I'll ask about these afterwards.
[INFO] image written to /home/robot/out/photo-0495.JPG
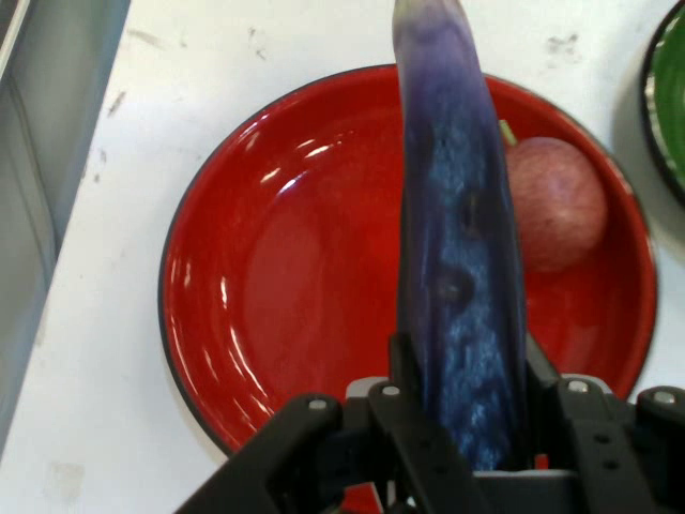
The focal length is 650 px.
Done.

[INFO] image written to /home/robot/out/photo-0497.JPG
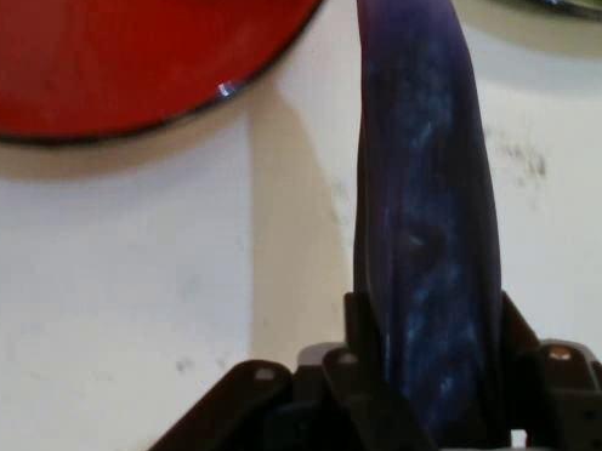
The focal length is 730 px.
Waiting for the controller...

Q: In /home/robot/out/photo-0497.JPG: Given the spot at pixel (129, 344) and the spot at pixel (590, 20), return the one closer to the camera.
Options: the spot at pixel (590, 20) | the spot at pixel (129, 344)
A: the spot at pixel (129, 344)
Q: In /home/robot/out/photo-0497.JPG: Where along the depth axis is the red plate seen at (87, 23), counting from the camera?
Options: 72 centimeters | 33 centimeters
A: 33 centimeters
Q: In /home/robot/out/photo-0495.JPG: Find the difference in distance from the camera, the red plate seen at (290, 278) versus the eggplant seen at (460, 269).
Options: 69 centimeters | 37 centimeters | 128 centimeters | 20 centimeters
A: 20 centimeters
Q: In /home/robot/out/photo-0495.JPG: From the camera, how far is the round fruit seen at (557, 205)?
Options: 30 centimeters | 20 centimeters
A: 30 centimeters
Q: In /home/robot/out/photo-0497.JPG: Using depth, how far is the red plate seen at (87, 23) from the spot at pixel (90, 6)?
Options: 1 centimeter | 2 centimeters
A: 1 centimeter
